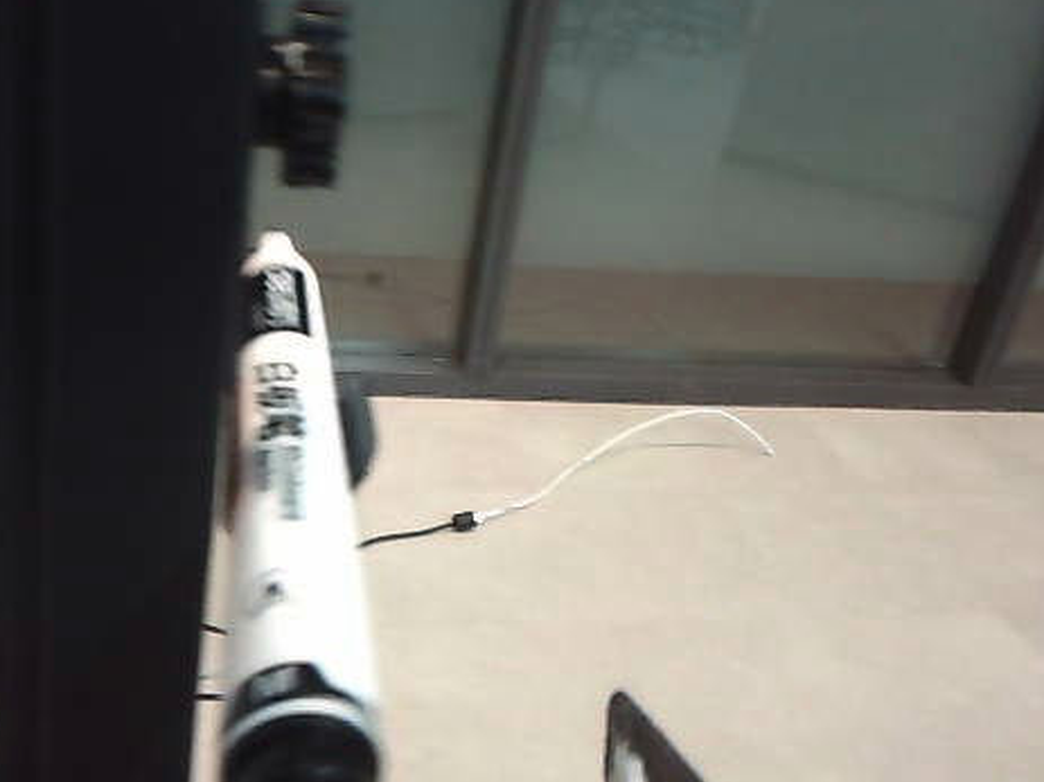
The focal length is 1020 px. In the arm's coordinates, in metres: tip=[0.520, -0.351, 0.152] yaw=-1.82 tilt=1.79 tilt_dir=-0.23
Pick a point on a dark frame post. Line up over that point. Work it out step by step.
Dark frame post: at (98, 291)
Spot straight below the gripper: (295, 708)
Error right in the picture ~ -0.026 m
Error up in the picture ~ 0.026 m
Picture right, in the arm's axes = (cos(yaw), sin(yaw)) = (cos(-1.82), sin(-1.82)) = (-0.247, -0.969)
Picture up, in the arm's axes = (-sin(yaw), cos(yaw)) = (0.969, -0.247)
Move = error right * picture right + error up * picture up = -0.026 * (-0.247, -0.969) + 0.026 * (0.969, -0.247) = (0.032, 0.019) m
New position = tip + move = (0.520, -0.351) + (0.032, 0.019) = (0.552, -0.332) m
Distance to move = sqrt(0.032**2 + 0.019**2) = 0.037 m
Already lined up (within 0.02 m)? 0.037 >= 0.02, so no
